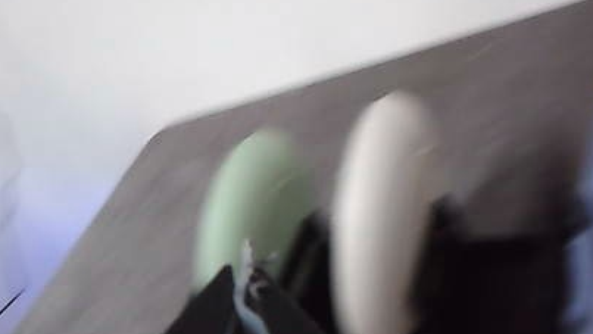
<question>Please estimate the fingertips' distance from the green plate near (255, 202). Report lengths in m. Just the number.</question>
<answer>0.404</answer>
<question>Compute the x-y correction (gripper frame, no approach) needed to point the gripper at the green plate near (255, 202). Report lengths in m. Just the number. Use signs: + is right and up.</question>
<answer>[0.010, -0.159]</answer>
